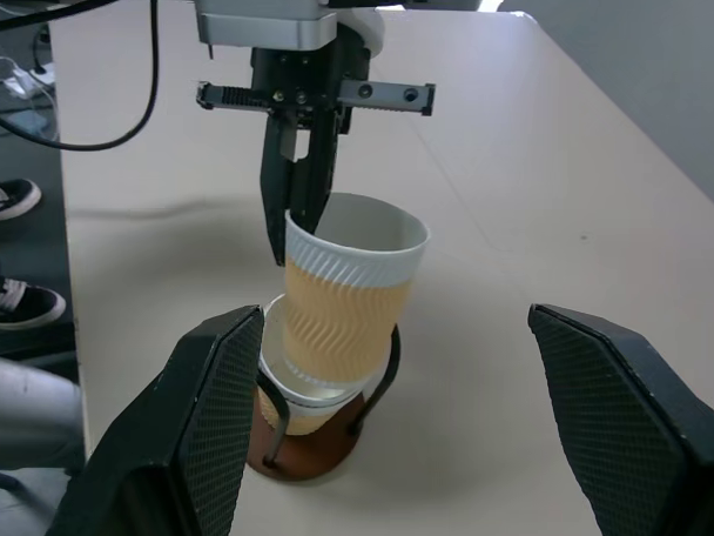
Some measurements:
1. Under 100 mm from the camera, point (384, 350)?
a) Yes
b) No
b) No
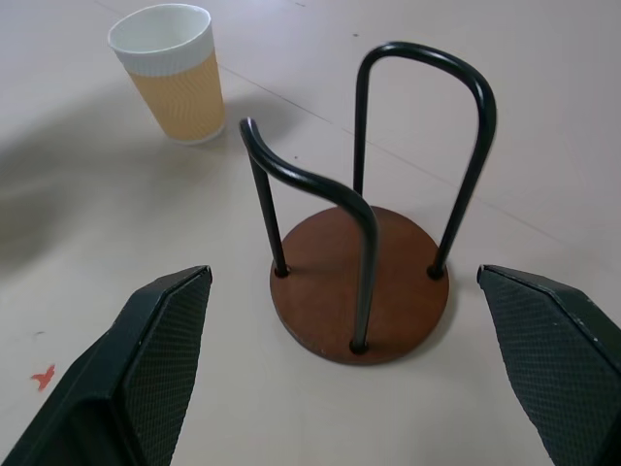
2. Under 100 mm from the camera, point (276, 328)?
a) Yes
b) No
b) No
